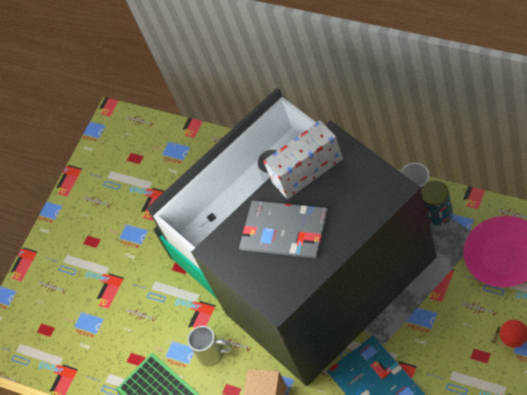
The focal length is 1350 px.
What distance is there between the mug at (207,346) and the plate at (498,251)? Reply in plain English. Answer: About 77 cm.
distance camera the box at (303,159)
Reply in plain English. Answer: 313 cm, roughly.
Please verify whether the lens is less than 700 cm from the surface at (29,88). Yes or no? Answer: yes
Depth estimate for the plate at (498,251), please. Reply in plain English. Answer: It's about 339 cm away.
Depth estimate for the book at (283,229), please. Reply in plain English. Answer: Maybe 315 cm.
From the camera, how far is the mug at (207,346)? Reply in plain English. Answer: The depth is 344 cm.
